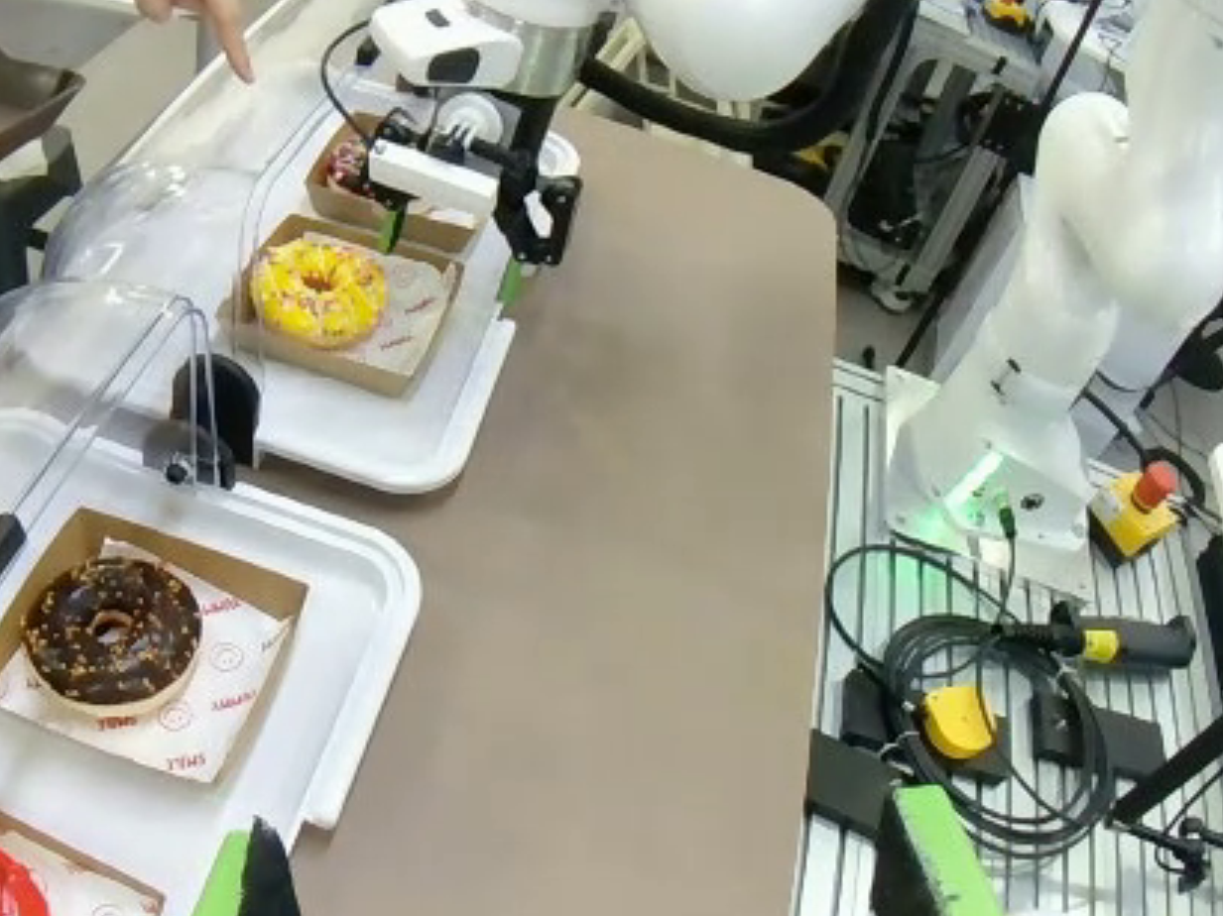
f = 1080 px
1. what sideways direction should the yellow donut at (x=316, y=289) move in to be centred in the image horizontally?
right
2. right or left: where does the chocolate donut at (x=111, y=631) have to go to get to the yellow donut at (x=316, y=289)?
right
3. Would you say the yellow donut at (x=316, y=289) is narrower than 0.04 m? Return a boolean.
false
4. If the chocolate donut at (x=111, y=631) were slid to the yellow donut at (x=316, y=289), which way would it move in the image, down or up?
up
